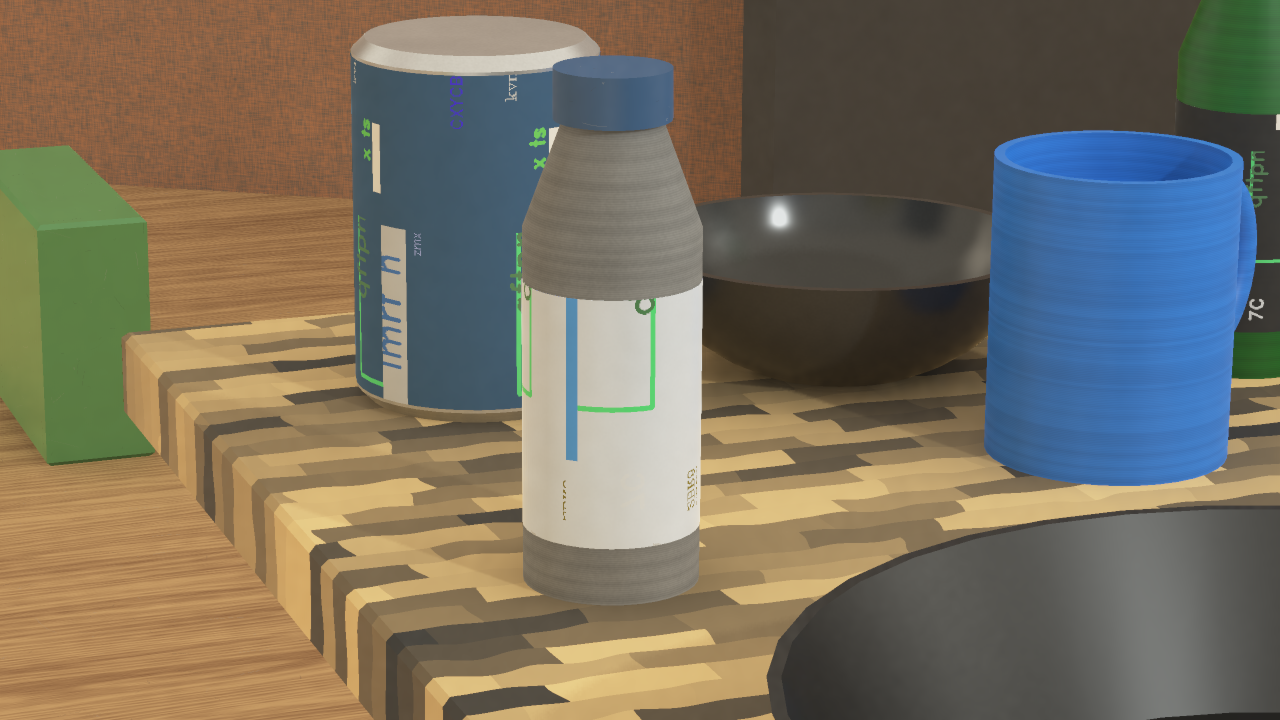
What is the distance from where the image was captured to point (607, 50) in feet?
12.51

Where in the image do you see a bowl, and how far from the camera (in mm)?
(843,257), 1117 mm

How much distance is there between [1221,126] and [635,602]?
28.7 cm

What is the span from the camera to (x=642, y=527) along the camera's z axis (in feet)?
2.79

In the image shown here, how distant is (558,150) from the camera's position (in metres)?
0.84

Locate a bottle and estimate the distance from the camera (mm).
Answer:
[611,345], 838 mm

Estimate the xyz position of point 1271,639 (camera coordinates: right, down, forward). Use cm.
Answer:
(14.5, 6.4, 78.3)

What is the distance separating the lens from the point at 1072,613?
775 mm

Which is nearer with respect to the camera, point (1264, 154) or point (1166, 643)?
point (1166, 643)

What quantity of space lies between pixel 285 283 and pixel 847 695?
9.422ft

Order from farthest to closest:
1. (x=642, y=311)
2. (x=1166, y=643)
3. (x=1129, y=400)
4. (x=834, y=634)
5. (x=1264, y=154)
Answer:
(x=1264, y=154) → (x=1129, y=400) → (x=642, y=311) → (x=1166, y=643) → (x=834, y=634)

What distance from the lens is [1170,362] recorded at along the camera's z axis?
945mm

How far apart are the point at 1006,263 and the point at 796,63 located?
2.54 m

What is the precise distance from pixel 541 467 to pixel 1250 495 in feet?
0.70

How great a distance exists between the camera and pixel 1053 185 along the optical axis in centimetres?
93.7

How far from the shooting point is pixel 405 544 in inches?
35.46

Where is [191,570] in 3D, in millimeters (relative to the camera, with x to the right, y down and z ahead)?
(-355, 166, 2690)

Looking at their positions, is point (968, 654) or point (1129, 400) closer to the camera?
point (968, 654)

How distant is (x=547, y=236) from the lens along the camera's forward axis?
837 mm
